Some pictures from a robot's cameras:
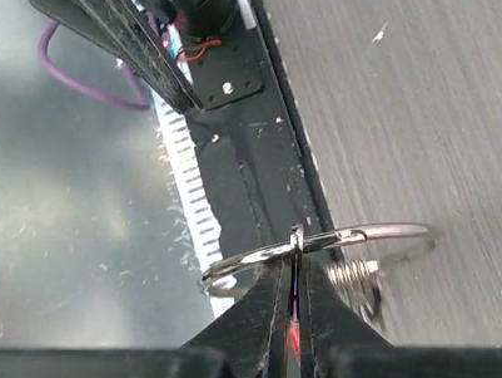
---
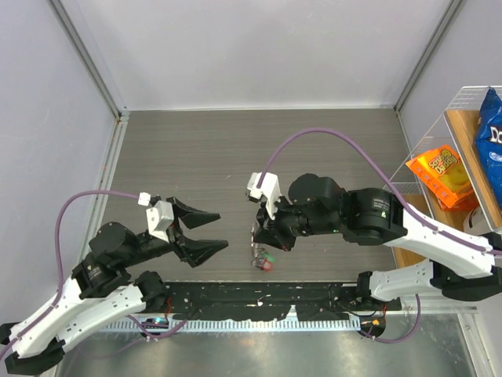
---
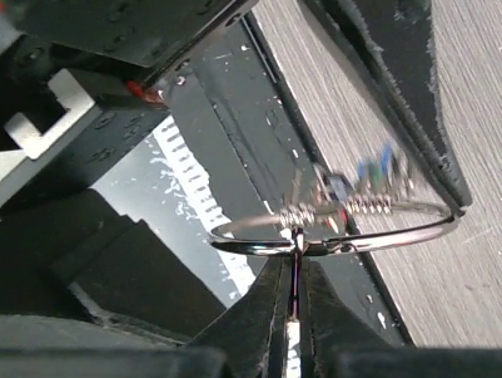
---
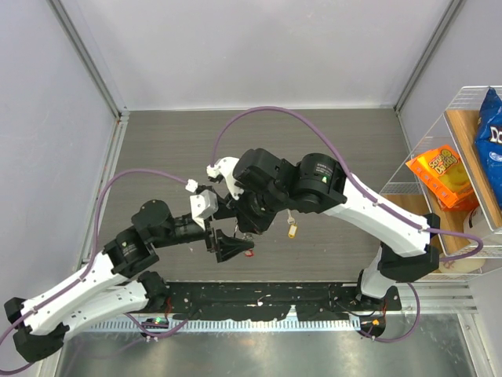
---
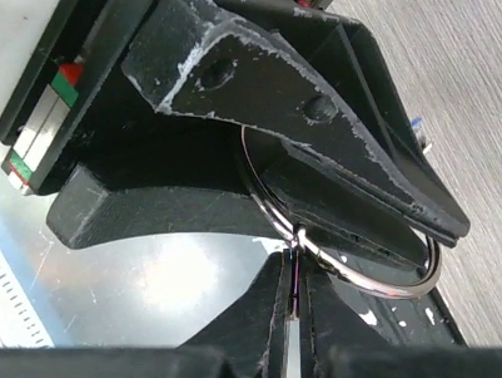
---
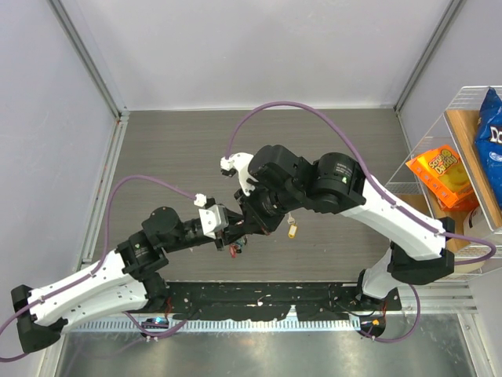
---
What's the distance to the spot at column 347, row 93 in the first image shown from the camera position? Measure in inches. Estimated at 18.9 inches.
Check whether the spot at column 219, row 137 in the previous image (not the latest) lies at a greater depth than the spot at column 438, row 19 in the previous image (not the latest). nope
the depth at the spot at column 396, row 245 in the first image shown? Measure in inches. Its depth is about 17.5 inches.
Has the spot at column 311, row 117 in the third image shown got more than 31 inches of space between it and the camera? nope
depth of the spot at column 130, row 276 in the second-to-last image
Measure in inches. About 22.9 inches from the camera.
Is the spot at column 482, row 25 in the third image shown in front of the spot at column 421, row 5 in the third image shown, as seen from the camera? nope
